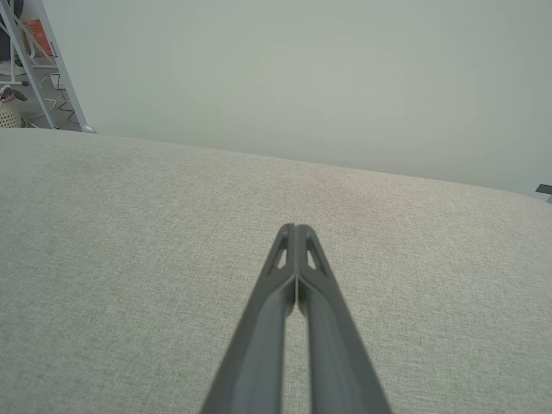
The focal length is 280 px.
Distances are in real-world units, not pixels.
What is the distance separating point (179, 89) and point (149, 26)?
0.441ft

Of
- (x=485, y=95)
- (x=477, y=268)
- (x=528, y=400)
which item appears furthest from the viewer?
(x=485, y=95)

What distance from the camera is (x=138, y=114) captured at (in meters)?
0.731

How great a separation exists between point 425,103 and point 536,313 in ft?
1.374

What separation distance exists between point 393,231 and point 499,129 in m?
0.403

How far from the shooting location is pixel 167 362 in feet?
0.671

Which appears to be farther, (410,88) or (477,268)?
(410,88)

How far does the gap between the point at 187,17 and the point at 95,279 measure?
0.532 metres

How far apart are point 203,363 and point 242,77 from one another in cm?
55.3

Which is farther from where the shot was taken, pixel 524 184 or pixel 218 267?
pixel 524 184

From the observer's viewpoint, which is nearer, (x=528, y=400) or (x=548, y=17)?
(x=528, y=400)

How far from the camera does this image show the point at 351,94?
560 millimetres

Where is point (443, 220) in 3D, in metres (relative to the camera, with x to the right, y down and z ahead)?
(0.209, 0.017, 0.342)

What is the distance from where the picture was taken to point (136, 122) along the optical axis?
75.0cm

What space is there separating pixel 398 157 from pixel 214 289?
0.518 meters

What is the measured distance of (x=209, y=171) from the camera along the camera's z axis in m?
0.407

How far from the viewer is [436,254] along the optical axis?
0.294m

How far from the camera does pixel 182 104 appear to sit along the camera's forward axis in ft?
2.224

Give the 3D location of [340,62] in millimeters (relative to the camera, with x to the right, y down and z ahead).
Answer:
(122, -274, 529)

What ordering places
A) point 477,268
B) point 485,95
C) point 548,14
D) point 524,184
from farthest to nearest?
1. point 524,184
2. point 485,95
3. point 548,14
4. point 477,268

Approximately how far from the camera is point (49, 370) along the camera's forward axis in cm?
19.9

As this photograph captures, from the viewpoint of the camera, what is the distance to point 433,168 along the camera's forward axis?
60.5 cm

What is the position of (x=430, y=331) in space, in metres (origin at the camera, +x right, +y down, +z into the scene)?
(0.127, 0.102, 0.225)
